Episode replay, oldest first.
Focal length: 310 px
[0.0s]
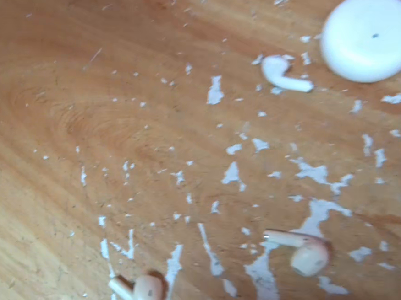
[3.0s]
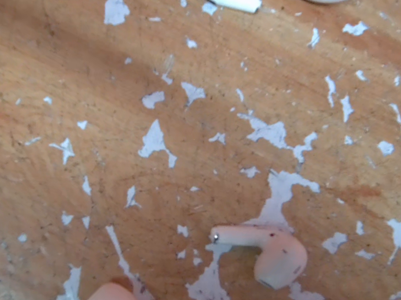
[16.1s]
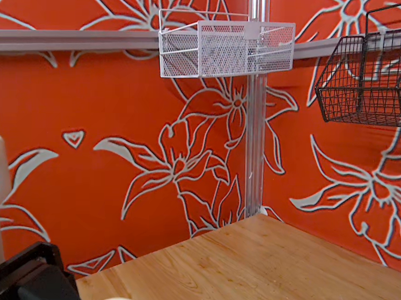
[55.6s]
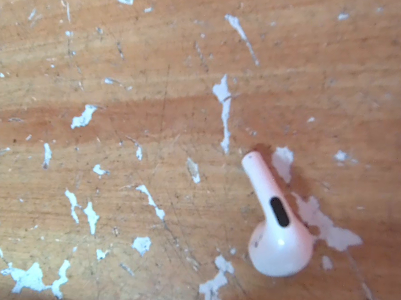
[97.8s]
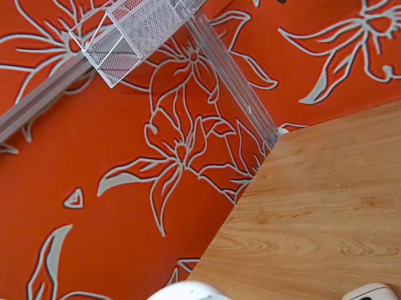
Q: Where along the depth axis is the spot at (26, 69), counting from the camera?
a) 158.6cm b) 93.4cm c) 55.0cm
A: c)
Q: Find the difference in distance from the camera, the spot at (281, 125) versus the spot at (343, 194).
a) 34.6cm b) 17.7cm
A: a)
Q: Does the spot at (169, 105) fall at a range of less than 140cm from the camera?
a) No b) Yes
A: b)
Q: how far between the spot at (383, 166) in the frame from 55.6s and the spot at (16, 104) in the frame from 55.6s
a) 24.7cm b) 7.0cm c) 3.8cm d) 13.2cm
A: d)
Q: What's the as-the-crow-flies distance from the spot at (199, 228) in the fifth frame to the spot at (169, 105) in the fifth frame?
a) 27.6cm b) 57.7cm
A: a)
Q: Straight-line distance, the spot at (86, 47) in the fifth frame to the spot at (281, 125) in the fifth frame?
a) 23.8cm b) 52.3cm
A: b)
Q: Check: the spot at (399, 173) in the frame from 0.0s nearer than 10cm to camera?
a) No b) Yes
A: a)
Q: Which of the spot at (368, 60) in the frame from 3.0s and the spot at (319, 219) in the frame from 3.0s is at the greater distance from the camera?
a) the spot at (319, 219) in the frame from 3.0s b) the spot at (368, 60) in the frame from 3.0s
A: b)
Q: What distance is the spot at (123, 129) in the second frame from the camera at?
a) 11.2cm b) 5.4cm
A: a)
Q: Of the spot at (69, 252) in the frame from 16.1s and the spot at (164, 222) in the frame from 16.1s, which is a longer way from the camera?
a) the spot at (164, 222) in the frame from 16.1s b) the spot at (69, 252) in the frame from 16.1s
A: a)
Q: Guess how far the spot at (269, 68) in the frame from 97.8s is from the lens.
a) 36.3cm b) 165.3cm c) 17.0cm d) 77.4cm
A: d)
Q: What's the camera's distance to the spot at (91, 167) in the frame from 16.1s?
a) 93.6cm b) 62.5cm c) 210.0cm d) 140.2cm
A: b)
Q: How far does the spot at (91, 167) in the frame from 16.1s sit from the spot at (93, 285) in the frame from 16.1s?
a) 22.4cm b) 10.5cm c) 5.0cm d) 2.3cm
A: a)
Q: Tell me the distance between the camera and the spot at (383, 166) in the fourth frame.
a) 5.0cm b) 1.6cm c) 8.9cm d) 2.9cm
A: c)
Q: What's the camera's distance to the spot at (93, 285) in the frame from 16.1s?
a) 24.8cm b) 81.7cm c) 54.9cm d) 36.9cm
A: c)
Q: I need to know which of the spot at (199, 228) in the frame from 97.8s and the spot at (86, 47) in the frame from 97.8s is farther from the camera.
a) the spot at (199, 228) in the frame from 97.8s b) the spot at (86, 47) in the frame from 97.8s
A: a)
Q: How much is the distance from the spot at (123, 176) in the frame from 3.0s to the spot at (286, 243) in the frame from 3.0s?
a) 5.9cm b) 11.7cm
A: a)
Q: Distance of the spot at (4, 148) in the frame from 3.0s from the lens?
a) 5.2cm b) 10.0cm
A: b)
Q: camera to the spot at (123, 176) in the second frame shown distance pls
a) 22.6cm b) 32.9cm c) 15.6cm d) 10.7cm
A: d)
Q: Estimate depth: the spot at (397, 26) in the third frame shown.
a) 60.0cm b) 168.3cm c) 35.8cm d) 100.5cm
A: a)
